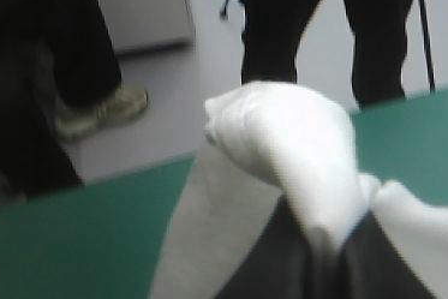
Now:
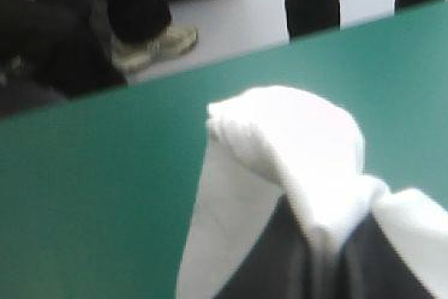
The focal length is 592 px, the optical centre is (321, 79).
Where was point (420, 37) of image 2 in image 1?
[384, 143]
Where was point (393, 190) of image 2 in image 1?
out of view
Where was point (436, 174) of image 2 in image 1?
hidden
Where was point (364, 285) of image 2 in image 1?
on the gripper
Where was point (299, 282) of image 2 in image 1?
on the gripper
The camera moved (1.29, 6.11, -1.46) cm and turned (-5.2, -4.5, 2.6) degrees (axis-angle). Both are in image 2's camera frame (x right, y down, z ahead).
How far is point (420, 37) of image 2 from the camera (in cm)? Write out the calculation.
In image 1: (384, 143)
Lens distortion: small
With the camera's turn undone = (384, 143) rotated by (5.2, 4.5, -2.6) degrees = (433, 85)
Disparity in y = 85 - 37 = 48 px
Pixels from centre = 85 - 79 = 6 px
Depth = (focal length * move down - pixels from centre * move ahead) / disparity = (592 * 6.11 - 6 * (-1.46)) / 48 = (3617.12 - (-8.76)) / 48 = 3625.88 / 48 = 75.5 cm
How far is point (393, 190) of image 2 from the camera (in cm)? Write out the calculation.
In image 1: out of view, so can't triangulate
Depth ≈ 59.6 cm
